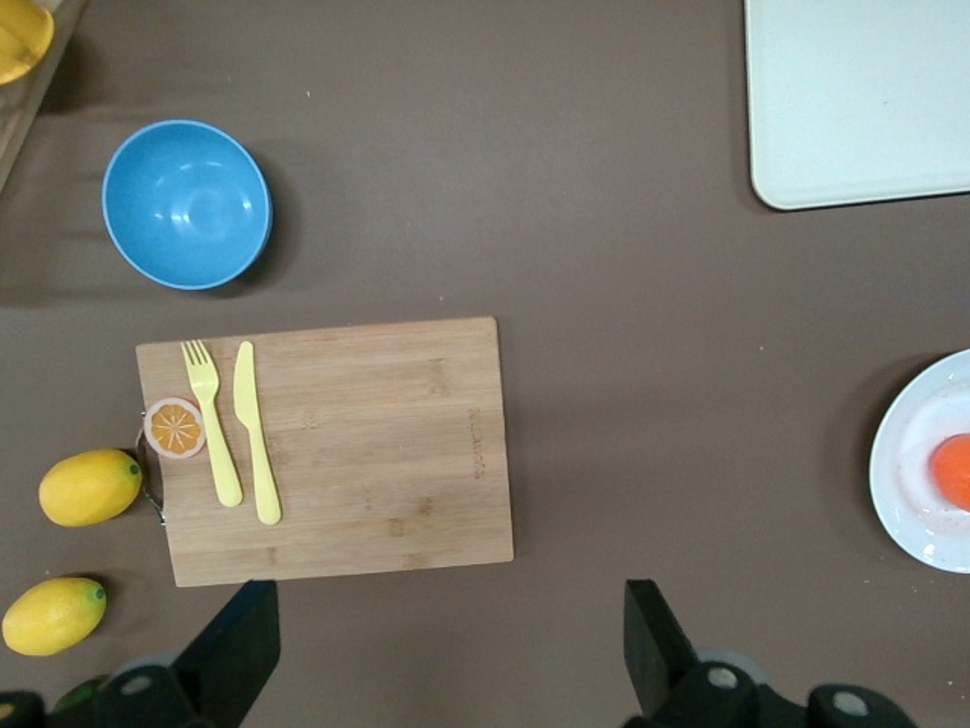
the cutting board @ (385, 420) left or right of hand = left
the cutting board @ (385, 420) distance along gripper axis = 384 mm
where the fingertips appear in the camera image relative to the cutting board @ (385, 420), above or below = below
